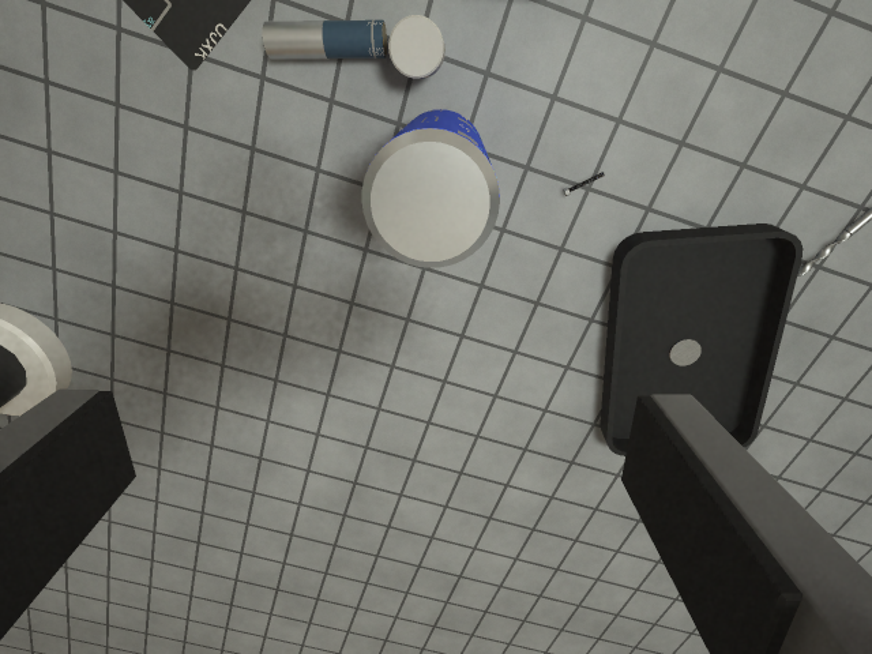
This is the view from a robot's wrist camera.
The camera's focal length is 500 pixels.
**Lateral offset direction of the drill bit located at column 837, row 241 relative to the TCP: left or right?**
Pretty sure it's right.

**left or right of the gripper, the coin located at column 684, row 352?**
I'd say right.

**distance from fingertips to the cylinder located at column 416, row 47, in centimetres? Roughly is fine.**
Estimated at 22 centimetres.

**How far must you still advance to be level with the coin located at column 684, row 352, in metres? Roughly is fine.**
Around 0.24 metres to go.

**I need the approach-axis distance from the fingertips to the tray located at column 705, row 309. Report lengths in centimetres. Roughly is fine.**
Around 24 centimetres forward.

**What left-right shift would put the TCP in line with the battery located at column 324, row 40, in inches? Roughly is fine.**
For the battery located at column 324, row 40: 2 inches to the left.

